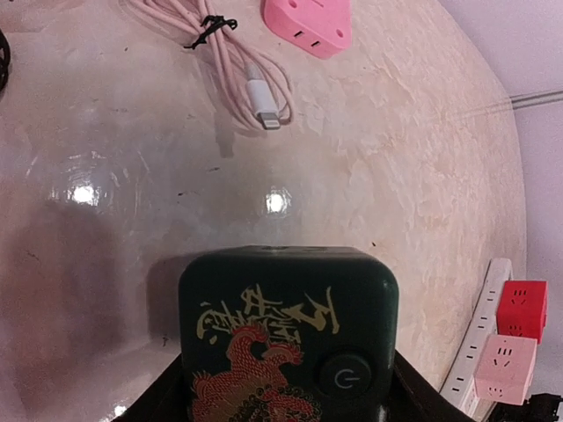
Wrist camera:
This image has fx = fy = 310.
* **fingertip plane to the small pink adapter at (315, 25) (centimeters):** 12
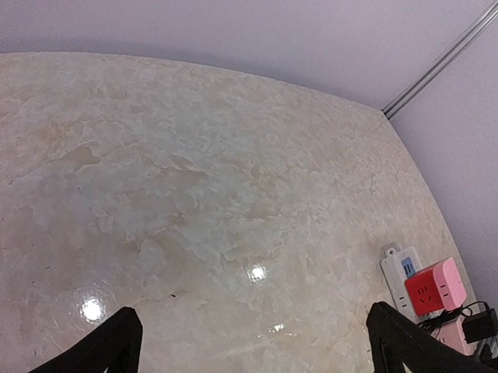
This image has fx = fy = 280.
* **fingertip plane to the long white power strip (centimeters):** 21
